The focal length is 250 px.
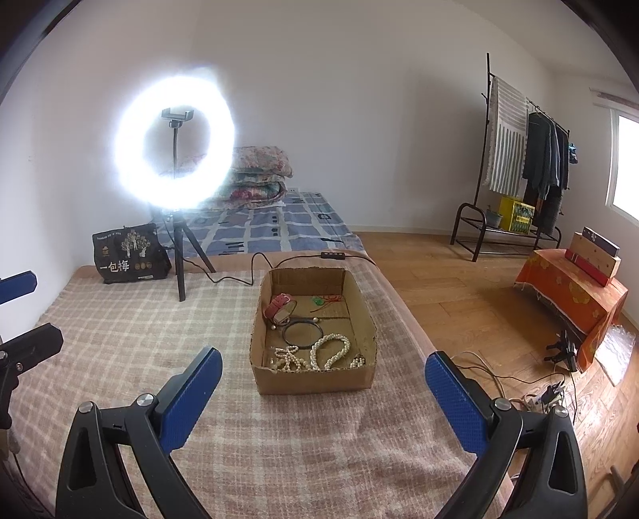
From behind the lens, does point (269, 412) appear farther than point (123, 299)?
No

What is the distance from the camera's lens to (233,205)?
1189mm

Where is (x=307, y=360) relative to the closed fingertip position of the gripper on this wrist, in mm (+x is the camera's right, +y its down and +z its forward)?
(-23, 92, 236)

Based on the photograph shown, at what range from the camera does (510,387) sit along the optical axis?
63.8cm

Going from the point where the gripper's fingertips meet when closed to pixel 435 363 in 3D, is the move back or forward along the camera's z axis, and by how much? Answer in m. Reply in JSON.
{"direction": "back", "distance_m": 0.035}

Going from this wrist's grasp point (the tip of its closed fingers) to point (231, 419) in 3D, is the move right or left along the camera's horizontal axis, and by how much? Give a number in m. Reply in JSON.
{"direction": "left", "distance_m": 0.120}

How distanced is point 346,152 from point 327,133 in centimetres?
19.8

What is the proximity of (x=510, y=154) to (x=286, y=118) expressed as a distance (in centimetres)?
171.8

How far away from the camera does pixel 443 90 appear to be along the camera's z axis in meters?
1.368

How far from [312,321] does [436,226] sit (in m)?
1.950

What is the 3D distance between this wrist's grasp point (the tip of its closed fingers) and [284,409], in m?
0.223

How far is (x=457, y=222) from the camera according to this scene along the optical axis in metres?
1.754

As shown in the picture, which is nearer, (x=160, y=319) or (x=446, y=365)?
(x=446, y=365)

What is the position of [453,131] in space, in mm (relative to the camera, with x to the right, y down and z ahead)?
(1092, -1213, 1566)

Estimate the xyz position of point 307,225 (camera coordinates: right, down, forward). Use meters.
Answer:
(-0.061, -0.219, 1.024)

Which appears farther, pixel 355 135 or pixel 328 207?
pixel 355 135

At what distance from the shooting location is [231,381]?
0.324 m

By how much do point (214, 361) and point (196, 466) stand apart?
0.237 meters

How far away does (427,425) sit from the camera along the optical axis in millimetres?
269

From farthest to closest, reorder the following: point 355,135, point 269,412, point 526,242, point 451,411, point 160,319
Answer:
point 526,242
point 355,135
point 160,319
point 269,412
point 451,411

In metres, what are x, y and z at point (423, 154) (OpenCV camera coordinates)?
(0.811, -0.977, 1.657)

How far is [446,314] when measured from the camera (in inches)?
40.62

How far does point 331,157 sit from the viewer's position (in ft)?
5.240

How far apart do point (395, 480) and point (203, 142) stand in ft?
5.997

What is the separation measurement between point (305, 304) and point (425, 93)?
1.920 metres

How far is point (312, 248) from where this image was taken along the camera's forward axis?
793mm

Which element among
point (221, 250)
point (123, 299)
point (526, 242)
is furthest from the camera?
point (526, 242)
